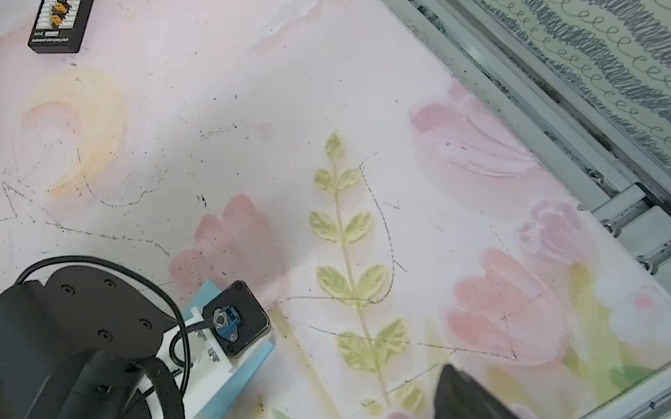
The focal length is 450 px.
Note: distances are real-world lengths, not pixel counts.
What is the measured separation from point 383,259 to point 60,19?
0.45 metres

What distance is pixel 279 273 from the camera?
15.55 inches

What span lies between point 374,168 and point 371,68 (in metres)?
0.09

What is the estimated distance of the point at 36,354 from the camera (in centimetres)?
15.3

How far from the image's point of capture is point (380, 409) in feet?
1.21

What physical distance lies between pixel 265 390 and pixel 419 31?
327mm

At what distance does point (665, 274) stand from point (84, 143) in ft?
1.67

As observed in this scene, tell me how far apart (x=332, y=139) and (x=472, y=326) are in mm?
174

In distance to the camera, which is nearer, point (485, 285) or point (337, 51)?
point (485, 285)

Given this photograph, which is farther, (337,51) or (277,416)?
(337,51)

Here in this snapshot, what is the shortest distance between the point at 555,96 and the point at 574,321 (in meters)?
0.18

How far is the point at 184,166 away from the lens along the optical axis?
0.42 m

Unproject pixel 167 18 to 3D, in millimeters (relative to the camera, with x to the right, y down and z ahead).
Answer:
(-190, -204, 465)

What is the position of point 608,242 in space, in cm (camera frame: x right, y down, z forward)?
(18.4, 1.7, 38.1)

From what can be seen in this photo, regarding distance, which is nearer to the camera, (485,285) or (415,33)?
(485,285)

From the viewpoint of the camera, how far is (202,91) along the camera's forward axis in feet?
1.44

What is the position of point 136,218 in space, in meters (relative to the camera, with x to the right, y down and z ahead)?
(-0.197, 0.010, 0.416)

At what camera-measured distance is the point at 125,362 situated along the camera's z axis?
0.586ft

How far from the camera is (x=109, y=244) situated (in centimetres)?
41.3

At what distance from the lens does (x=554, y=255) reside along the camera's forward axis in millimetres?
382

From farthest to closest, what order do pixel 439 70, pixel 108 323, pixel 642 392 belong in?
pixel 439 70
pixel 642 392
pixel 108 323

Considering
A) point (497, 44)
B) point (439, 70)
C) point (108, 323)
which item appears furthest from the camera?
point (497, 44)

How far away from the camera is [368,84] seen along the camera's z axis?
0.42 metres
